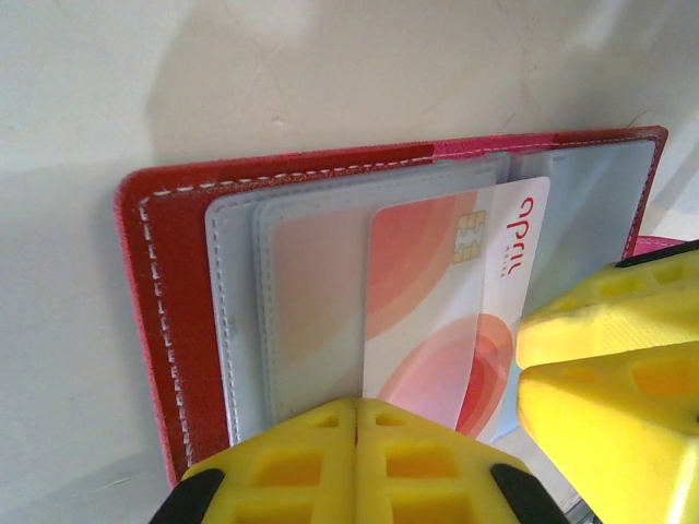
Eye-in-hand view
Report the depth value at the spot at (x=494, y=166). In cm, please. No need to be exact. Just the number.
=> 9
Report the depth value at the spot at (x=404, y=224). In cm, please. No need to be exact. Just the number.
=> 8
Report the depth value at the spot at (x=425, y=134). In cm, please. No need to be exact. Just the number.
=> 9
